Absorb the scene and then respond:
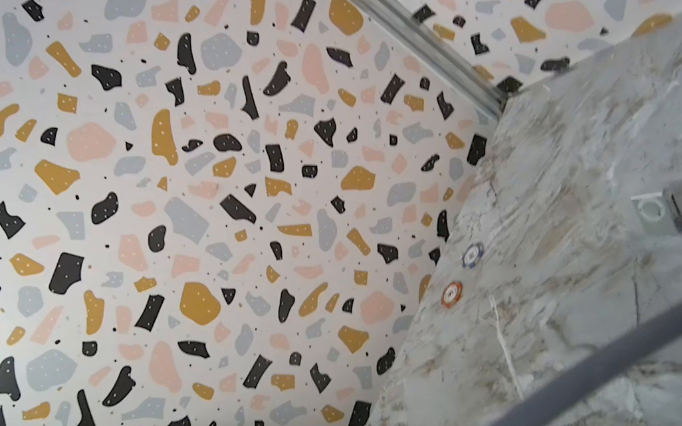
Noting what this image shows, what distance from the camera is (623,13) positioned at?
0.618 meters

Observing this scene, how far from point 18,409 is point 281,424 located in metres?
0.371

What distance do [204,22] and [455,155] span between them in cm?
46.8

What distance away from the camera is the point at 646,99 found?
52.9 cm

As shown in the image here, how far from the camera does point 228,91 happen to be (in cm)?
71.5

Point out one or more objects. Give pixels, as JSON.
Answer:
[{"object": "cable", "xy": [579, 389]}]

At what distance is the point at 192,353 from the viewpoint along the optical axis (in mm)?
657

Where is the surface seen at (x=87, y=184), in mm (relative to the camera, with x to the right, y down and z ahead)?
(-364, -35, 637)

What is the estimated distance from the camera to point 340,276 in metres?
0.747

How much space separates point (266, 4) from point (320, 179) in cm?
26.7

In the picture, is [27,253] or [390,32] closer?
[27,253]

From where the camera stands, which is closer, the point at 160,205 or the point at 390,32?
the point at 160,205

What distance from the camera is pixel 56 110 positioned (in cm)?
63.3

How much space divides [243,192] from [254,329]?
203mm

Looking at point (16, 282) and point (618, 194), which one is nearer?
point (618, 194)

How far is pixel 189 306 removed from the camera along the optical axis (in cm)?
66.3

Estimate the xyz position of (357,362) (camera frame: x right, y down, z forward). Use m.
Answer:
(0.027, 0.240, 0.742)

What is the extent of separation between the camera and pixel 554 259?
51.1 cm
